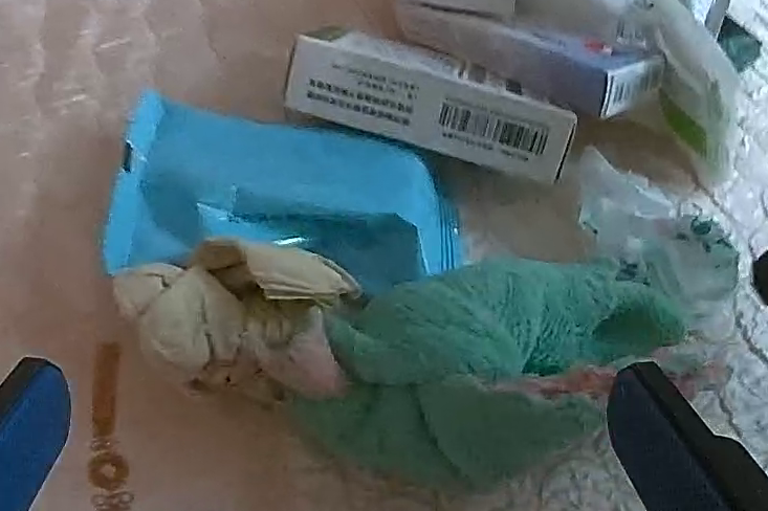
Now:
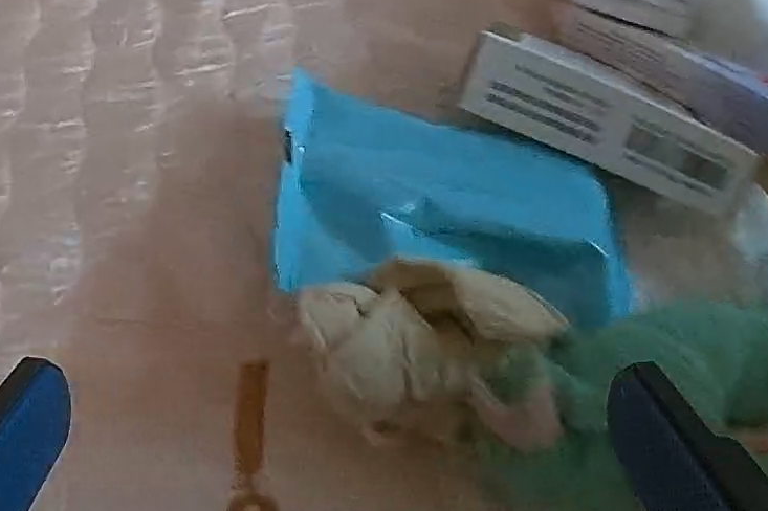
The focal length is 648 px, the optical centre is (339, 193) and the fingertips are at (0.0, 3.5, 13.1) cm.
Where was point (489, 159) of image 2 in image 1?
[309, 149]
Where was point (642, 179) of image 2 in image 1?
[461, 153]
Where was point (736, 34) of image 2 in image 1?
[560, 6]
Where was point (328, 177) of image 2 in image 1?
[164, 179]
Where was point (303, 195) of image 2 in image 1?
[141, 196]
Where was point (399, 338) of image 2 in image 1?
[198, 305]
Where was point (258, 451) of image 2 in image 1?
[111, 417]
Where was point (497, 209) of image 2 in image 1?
[310, 192]
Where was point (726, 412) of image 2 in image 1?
[522, 360]
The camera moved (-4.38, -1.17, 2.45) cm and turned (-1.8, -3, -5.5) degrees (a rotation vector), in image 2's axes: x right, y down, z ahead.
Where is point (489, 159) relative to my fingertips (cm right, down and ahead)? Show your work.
Match in image 1: (309, 149)
Lens distortion: small
Corrected for the turn = (309, 149) rotated by (1.8, 3, 5.5) degrees = (348, 128)
Disparity in x = 348 - 489 = -141 px
Pixels from centre = 348 - 339 = 9 px
Depth = (focal length * move right - pixels from centre * move ahead) / disparity = (648 * (-4.38) - 9 * 2.45) / (-141) = (-2838.24 - 22.05) / (-141) = -2860.29 / (-141) = 20.3 cm
Right of the camera = (x - centre x) * depth / focal length = (489 - 339) * 20.3 / 648 = 4.7 cm
Down from the camera = (y - centre y) * depth / focal length = (159 - 193) * 20.3 / 648 = -1.1 cm
From the fingertips = (right, down, depth) - fingertips = (4.7, -1.1, 20.3) - (0.0, 3.5, 13.1) = (4.7, -4.6, 7.2) cm
Between the fingers? no
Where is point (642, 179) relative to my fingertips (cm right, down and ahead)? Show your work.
Match in image 1: (461, 153)
Lens distortion: too large to triangulate
Estimated depth: about 19.6 cm
Right of the camera: about 10.0 cm
Down from the camera: about -0.5 cm
From the fingertips = (right, down, depth) - fingertips = (10.0, -0.5, 19.6) - (0.0, 3.5, 13.1) = (10.0, -4.0, 6.5) cm
Between the fingers? no
